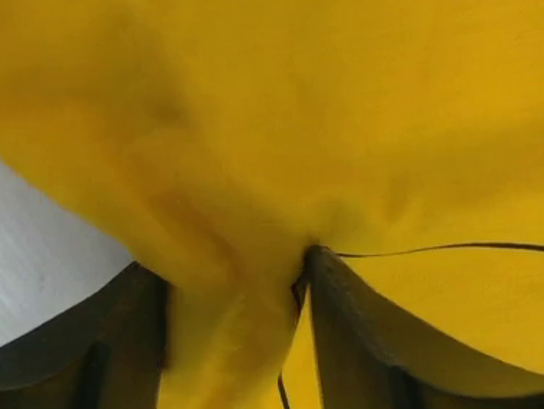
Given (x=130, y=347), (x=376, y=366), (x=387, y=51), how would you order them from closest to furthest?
(x=376, y=366)
(x=130, y=347)
(x=387, y=51)

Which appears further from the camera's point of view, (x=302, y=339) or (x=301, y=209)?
(x=302, y=339)

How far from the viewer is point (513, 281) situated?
173 millimetres

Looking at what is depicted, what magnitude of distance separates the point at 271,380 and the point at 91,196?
0.244ft

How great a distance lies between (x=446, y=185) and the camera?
0.496 ft

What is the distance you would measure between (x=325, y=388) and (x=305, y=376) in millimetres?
47

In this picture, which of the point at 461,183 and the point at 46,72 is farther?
the point at 461,183

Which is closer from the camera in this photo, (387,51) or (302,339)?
(387,51)

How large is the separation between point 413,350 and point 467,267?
9.4 cm

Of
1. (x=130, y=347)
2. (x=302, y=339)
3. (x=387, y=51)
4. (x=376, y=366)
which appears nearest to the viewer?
(x=376, y=366)

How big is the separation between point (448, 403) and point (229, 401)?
11.9 cm

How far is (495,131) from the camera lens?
14.8 cm

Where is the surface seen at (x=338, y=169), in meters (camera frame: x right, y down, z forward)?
(0.017, -0.009, 0.143)

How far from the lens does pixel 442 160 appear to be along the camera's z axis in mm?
149

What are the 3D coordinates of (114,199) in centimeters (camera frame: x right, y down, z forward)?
(-3.7, -0.1, 13.0)

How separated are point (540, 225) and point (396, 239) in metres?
0.043

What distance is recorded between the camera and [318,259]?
134 mm

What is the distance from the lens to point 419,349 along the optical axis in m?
0.083

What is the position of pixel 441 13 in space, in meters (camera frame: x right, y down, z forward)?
(0.040, -0.045, 0.135)

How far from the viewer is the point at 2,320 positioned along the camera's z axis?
13.8 cm

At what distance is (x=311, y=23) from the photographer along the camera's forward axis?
0.422 feet

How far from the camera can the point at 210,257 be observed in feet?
0.466

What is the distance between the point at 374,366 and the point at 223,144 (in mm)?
71
